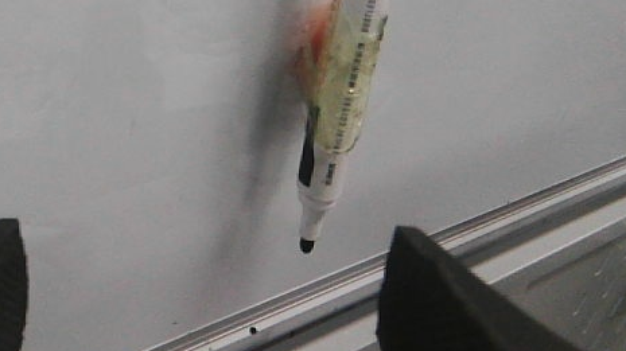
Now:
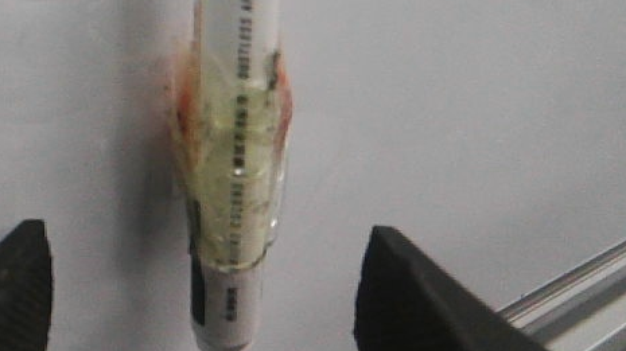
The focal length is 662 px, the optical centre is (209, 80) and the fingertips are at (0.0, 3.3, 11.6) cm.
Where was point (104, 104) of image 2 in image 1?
[261, 38]
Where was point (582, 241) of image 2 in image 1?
[561, 164]
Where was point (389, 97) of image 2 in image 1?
[438, 40]
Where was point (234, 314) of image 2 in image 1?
[330, 180]
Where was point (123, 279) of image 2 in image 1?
[250, 153]
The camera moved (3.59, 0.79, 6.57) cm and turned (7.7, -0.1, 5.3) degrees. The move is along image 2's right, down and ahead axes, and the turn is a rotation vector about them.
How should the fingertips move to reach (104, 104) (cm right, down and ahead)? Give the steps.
In image 1: (261, 38)
Lens distortion: small
With the camera's turn undone = (261, 38) rotated by (-7.7, 0.1, -5.3) degrees = (262, 122)
Shift in x = 262 − 104 = 158 px
Pixels from centre = 262 − 209 = 53 px
Depth = (focal length × move right − pixels from centre × move ahead) / shift = (662 × 3.59 − 53 × 6.57) / 158 = (2376.58 − 348.21) / 158 = 2028.37 / 158 = 12.8 cm
Right of the camera = (x − centre x) × depth / focal length = (104 − 209) × 12.8 / 662 = -2.0 cm
Down from the camera = (y − centre y) × depth / focal length = (104 − 80) × 12.8 / 662 = 0.5 cm
Offset = (right, down, depth) − fingertips = (-2.0, 0.5, 12.8) − (0.0, 3.3, 11.6) = (-2.0, -2.8, 1.2) cm
If I closed now, would that point be between the fingertips? no
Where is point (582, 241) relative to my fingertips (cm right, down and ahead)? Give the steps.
In image 1: (561, 164)
Lens distortion: small, but the shift is too small to rely on once the turn is undone
Depth by eye ≈ 27.3 cm
Right of the camera ≈ 15.2 cm
Down from the camera ≈ 6.6 cm
Offset = (right, down, depth) − fingertips = (15.2, 6.6, 27.3) − (0.0, 3.3, 11.6) = (15.2, 3.3, 15.7) cm
If I closed now, would that point be between the fingertips? no
